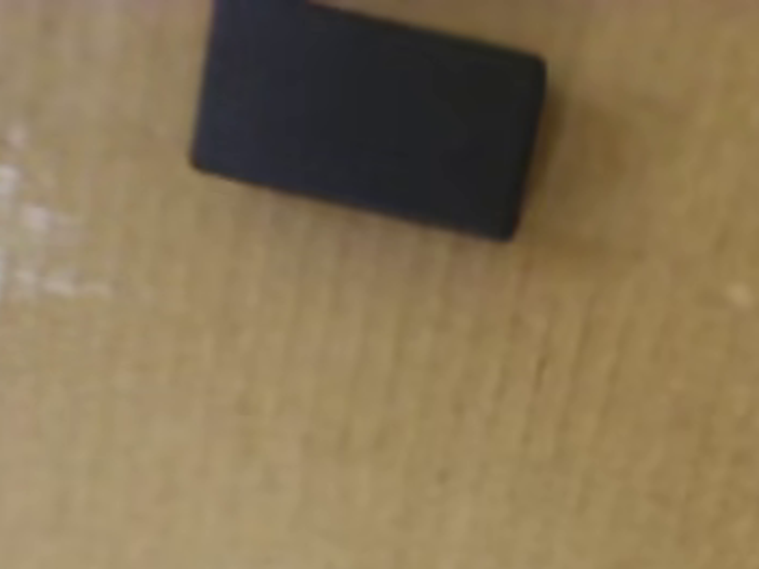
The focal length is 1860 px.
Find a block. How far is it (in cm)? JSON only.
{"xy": [368, 113], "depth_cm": 19.2}
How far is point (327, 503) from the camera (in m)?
0.215
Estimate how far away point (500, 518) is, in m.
0.216
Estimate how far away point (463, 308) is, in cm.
21.1
